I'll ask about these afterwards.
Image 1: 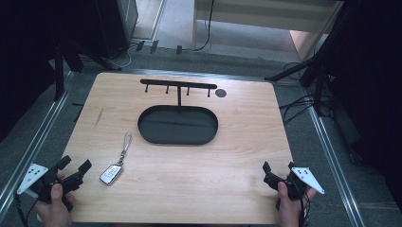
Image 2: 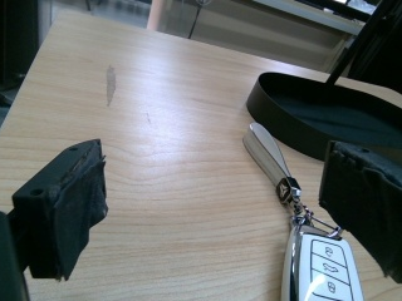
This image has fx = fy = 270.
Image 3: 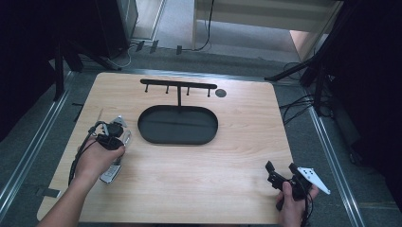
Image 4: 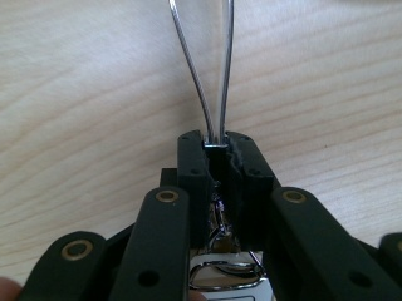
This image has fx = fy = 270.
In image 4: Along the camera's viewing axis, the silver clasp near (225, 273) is 9.4 centimetres out.
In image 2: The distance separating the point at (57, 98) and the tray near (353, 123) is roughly 38.8 centimetres.
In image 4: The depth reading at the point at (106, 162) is 11.4 centimetres.
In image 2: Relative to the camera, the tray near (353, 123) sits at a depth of 40.6 centimetres.
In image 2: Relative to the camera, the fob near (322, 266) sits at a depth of 14.7 centimetres.
